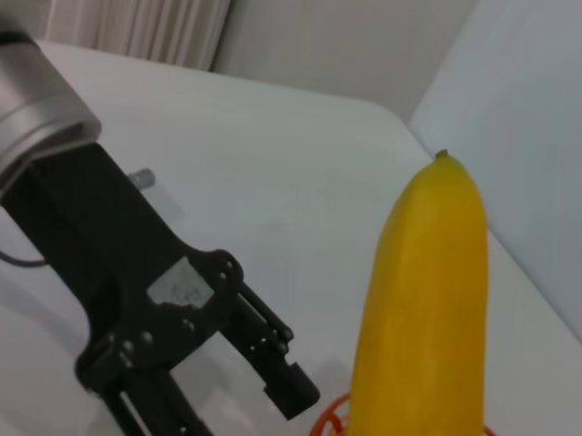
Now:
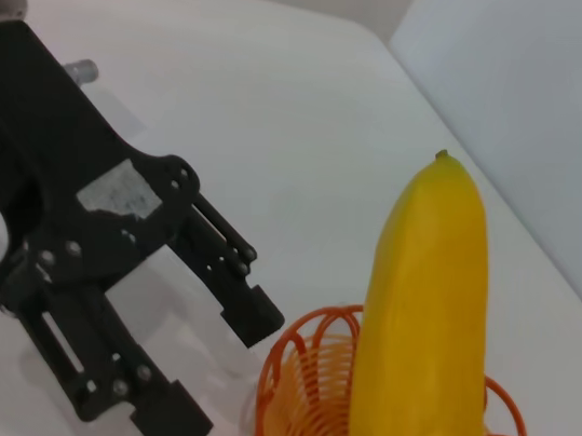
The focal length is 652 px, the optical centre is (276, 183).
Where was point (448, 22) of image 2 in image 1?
[460, 104]
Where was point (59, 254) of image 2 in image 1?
[136, 342]
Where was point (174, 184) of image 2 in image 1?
[222, 275]
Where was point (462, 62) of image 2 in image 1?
[475, 141]
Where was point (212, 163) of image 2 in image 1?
[248, 248]
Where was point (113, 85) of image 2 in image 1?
[160, 181]
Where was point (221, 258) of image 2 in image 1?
[263, 339]
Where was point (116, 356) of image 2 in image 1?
[183, 429]
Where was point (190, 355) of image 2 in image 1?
[236, 426]
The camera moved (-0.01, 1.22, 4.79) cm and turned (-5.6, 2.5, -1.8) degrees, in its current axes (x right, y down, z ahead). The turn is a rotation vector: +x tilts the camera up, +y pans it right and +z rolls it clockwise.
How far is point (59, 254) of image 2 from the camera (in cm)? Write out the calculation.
In image 1: (136, 342)
Lens distortion: small
With the camera's turn undone = (136, 342) rotated by (5.6, -2.5, 1.8) degrees = (105, 272)
Shift in x = 105 - 59 = 46 px
Pixels from centre = 105 - 276 = -171 px
Depth = (focal length · move right - pixels from centre · move ahead) / shift = (652 · (-0.01) - (-171) · 4.79) / 46 = (-6.52 - (-819.09)) / 46 = 812.57 / 46 = 17.7 cm
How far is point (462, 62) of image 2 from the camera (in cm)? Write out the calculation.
In image 1: (475, 141)
Lens distortion: small
With the camera's turn undone = (475, 141) rotated by (5.6, -2.5, 1.8) degrees = (448, 83)
Shift in y = 83 - 62 = 21 px
Pixels from centre = 83 - 183 = -100 px
Depth = (focal length · move down - pixels from centre · move ahead) / shift = (652 · 1.22 - (-100) · 4.79) / 21 = (795.44 - (-479)) / 21 = 1274.44 / 21 = 60.7 cm
